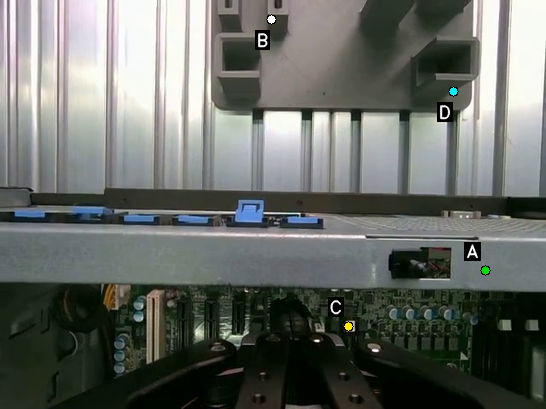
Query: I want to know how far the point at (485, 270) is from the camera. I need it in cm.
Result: 10 cm.
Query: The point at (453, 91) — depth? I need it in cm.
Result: 27 cm.
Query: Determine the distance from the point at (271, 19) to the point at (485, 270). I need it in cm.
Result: 22 cm.
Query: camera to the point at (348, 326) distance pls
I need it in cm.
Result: 24 cm.
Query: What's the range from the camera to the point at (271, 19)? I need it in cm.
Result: 25 cm.
